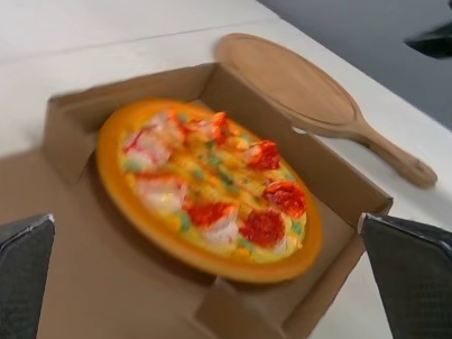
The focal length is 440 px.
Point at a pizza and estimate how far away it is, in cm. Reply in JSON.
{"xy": [217, 183], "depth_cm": 29.9}
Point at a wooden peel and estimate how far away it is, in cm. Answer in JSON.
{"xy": [319, 106], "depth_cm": 53.8}
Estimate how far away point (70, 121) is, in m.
0.274
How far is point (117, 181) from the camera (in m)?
0.268
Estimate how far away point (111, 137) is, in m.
0.293
